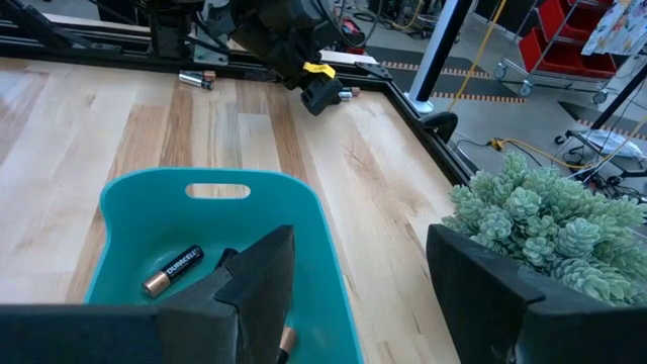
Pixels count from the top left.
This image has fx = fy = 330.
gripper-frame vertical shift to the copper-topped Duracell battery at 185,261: 9 centimetres down
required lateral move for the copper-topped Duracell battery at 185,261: Left
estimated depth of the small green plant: 22 centimetres
